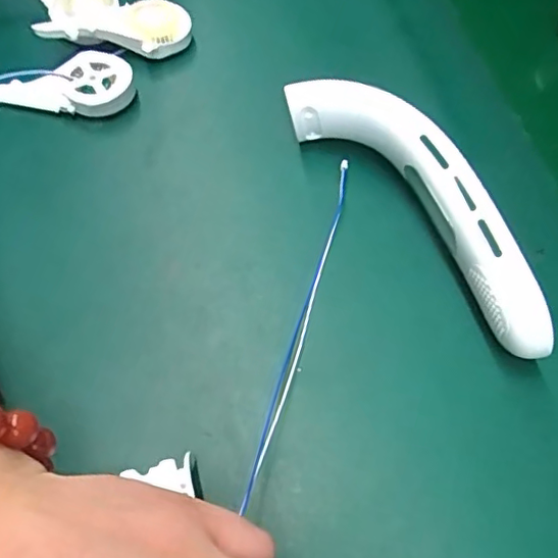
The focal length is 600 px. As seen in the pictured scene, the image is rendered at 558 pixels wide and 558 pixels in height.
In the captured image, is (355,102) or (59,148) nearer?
(355,102)

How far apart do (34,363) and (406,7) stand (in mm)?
334

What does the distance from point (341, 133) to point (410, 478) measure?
201 millimetres

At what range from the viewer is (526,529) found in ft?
0.872

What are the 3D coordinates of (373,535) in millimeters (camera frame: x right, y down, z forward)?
(45, 120, 270)

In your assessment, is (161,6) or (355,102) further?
(161,6)

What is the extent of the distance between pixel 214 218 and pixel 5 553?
0.217m

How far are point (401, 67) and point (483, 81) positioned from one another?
6.0 centimetres

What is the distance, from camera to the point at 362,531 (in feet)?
0.889

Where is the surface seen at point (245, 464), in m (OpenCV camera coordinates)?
(-0.016, 0.091, 0.290)

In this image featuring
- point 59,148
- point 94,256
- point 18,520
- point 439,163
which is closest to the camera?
point 18,520

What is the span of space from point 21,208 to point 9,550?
23.5cm

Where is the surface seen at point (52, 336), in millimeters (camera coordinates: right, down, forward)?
(-118, 31, 328)

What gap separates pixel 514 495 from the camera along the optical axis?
0.275m

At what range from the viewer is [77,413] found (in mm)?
305

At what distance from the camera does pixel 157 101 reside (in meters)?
0.405

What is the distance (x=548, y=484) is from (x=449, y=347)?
0.084 metres

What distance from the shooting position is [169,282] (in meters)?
0.341

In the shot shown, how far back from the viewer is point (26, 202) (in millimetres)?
373

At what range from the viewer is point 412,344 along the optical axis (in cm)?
31.7

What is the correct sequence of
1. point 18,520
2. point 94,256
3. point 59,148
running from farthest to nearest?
point 59,148, point 94,256, point 18,520

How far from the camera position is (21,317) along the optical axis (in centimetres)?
33.3

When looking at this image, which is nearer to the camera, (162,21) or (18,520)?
(18,520)
